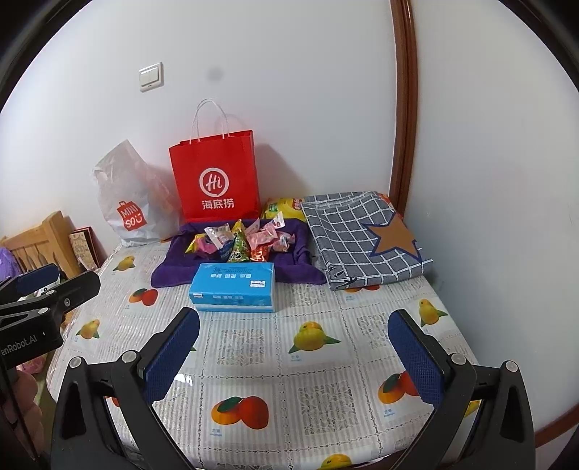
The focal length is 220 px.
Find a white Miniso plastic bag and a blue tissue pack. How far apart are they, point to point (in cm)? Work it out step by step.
White Miniso plastic bag: pixel (139, 208), depth ≈ 51.3 cm
Blue tissue pack: pixel (220, 286), depth ≈ 37.6 cm
Offset across the image ≈ 35.2 cm
Depth offset = 51.3 − 37.6 = 13.7 cm
Straight-line distance = √(offset across the image² + depth offset²) = √(35.2² + 13.7²) = 37.8 cm
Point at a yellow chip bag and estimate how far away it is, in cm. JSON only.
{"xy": [290, 206], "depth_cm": 65.6}
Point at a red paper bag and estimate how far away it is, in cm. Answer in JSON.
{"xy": [214, 170], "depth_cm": 53.2}
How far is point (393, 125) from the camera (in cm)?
60.8
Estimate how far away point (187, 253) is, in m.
0.538
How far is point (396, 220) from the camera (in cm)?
57.1
